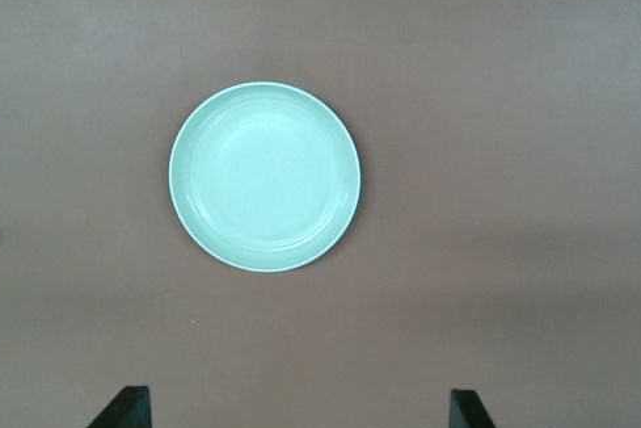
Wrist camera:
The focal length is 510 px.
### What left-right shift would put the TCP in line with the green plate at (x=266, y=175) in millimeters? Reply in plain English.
Around 63 mm left.

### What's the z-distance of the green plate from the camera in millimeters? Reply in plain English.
548 mm from the camera.

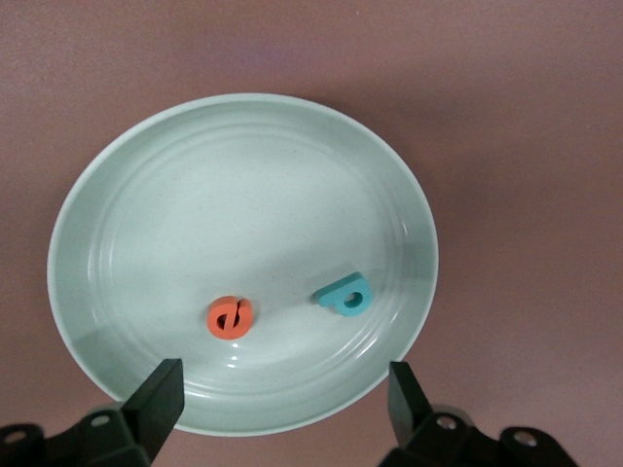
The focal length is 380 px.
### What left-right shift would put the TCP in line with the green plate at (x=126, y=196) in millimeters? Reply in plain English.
Around 81 mm left.

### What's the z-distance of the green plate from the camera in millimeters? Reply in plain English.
183 mm from the camera.

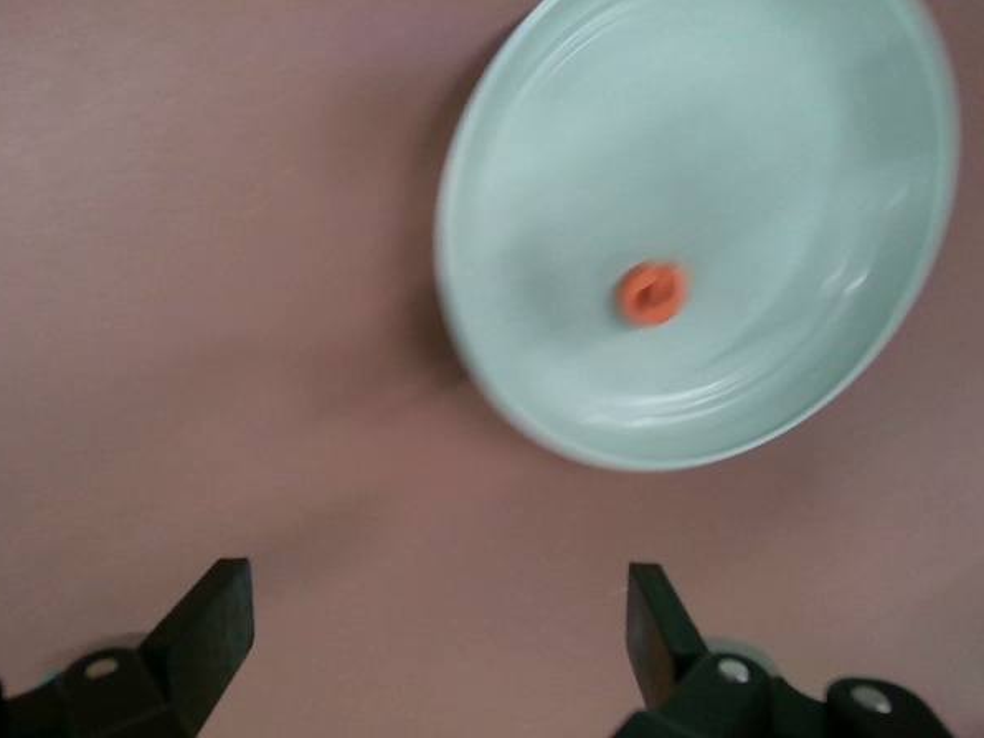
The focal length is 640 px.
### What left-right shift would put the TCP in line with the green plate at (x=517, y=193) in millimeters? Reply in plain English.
Around 22 mm right.

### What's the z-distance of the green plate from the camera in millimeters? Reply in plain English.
233 mm from the camera.

